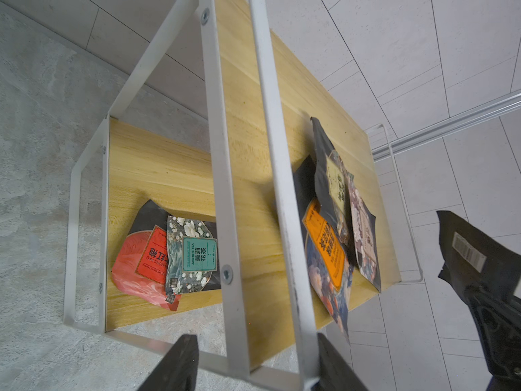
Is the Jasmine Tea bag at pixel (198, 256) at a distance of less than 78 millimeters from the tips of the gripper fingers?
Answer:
nope
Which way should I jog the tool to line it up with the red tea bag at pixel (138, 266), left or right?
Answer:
left
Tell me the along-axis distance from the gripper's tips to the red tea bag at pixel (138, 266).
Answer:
10.8 centimeters
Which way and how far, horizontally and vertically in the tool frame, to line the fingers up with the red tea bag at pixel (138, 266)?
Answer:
left: 10.9 centimeters and down: 5.2 centimeters
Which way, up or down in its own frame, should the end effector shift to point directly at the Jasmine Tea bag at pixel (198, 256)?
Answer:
down
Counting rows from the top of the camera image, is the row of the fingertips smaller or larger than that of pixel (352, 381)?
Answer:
smaller
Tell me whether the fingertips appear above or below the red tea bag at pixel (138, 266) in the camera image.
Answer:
below
